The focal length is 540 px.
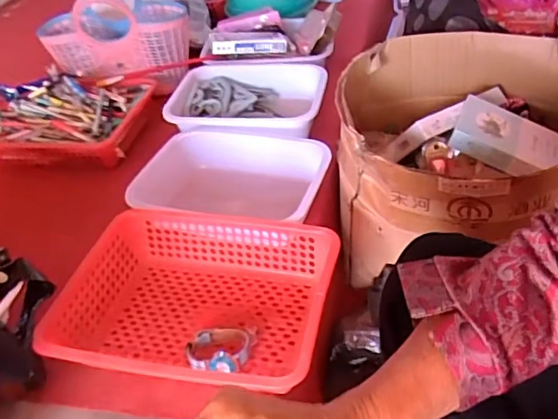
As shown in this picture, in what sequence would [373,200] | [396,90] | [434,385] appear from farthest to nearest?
[396,90]
[373,200]
[434,385]

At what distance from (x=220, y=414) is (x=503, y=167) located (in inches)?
25.34

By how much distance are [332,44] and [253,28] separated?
194 millimetres

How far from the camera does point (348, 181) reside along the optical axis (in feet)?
2.83

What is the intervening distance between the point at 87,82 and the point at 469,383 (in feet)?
3.37

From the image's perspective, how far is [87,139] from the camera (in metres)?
1.03

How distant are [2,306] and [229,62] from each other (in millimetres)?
681

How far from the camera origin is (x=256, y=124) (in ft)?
3.21

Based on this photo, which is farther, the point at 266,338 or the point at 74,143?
the point at 74,143

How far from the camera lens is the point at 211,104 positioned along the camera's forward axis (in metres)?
1.08

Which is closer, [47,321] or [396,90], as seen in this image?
[47,321]

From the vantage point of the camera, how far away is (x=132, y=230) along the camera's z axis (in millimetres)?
822

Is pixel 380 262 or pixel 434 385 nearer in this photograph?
pixel 434 385

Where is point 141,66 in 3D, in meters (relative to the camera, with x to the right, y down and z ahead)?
(-0.284, -0.303, 1.165)

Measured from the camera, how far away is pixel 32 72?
1.46 metres

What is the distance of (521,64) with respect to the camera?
898 millimetres

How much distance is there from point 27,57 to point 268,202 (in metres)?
0.94

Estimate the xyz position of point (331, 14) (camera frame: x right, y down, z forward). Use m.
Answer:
(0.113, -0.418, 1.127)

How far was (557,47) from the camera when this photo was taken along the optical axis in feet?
2.73

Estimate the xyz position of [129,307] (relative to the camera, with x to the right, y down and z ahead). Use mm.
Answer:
(-201, 133, 789)

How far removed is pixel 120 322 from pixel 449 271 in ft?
1.75

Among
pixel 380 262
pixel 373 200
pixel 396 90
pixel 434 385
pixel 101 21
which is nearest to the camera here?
pixel 434 385

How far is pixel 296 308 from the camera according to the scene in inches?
29.37
